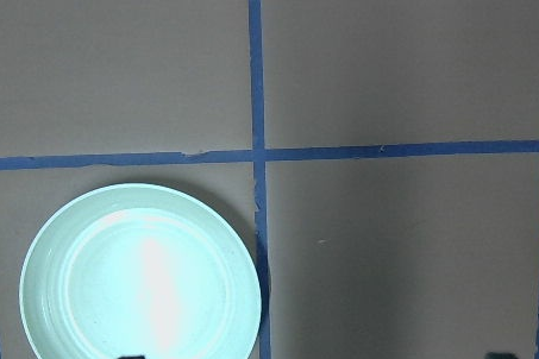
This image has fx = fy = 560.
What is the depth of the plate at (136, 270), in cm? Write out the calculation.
Actual size ≈ 19.7 cm
Edge pixels: (22, 274), (258, 320)
Size in pixels = √((258 - 22)² + (320 - 274)²) = 240 px
Distance from the camera = focal length · actual size / size in pixels = 560 · 19.7 / 240 = 46.0 cm
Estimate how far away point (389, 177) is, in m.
0.452
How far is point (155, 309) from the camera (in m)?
0.472
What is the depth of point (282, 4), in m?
0.427
